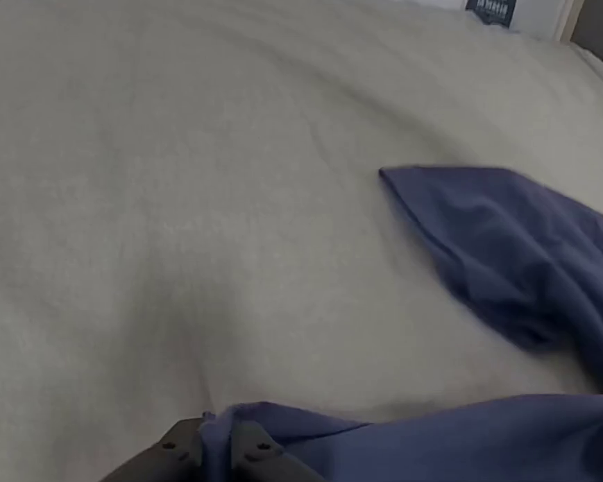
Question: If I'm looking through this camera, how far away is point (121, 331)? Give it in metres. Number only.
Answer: 0.156

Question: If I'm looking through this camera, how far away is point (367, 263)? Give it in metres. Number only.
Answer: 0.210

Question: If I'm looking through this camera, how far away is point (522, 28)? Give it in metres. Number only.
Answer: 1.003

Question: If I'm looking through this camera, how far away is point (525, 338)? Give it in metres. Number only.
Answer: 0.198

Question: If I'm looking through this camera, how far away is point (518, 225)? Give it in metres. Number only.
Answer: 0.234

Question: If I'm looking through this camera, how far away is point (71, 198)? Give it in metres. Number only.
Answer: 0.201

